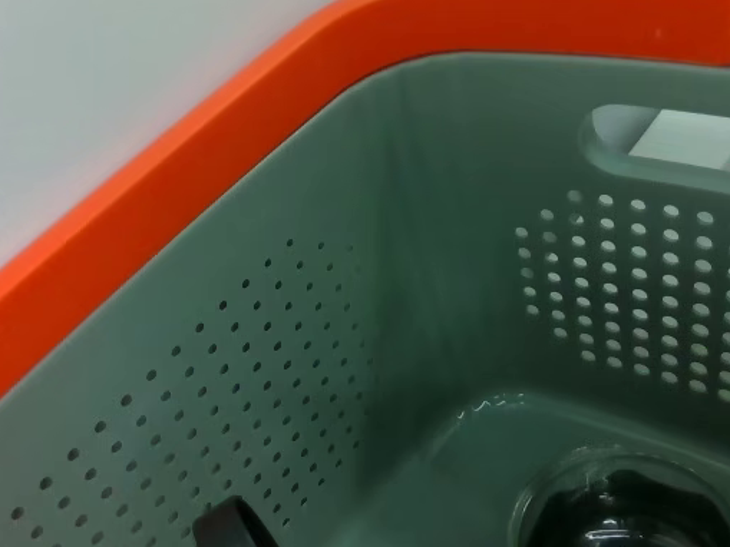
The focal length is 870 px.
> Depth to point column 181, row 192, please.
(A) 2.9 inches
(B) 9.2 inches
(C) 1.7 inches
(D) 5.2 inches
(B)
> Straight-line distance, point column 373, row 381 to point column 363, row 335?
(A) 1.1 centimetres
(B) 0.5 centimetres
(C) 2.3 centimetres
(C)
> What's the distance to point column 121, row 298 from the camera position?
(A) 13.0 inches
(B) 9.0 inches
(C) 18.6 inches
(B)
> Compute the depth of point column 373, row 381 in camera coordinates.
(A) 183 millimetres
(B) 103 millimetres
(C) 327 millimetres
(C)
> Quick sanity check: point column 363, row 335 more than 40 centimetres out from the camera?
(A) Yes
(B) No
(B)
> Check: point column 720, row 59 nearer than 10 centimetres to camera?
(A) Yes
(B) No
(B)
